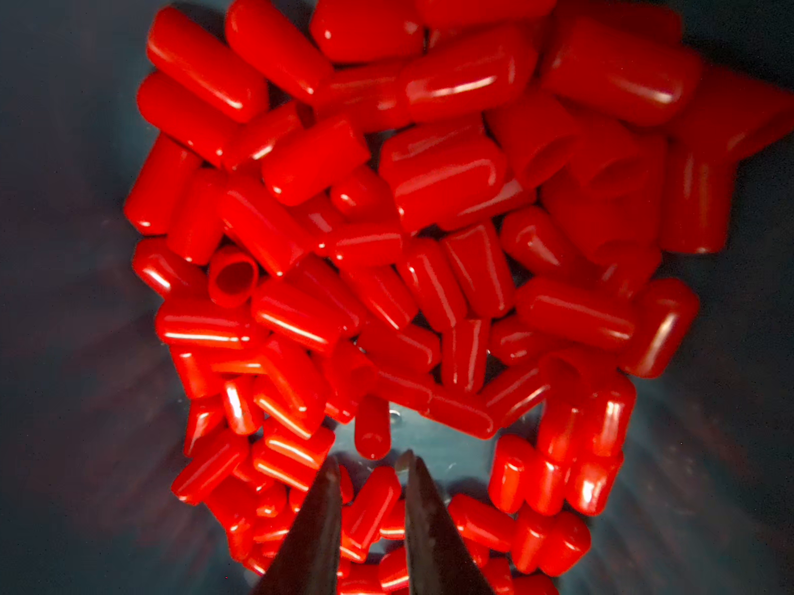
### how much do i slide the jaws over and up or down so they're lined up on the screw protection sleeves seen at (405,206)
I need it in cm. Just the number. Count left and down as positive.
(-0.7, -7.1)

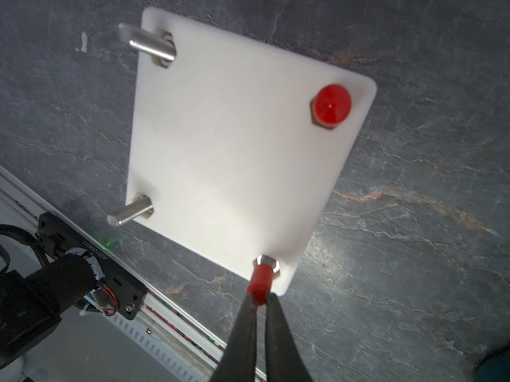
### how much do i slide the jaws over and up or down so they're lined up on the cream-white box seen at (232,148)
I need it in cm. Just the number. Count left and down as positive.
(1.3, -5.7)

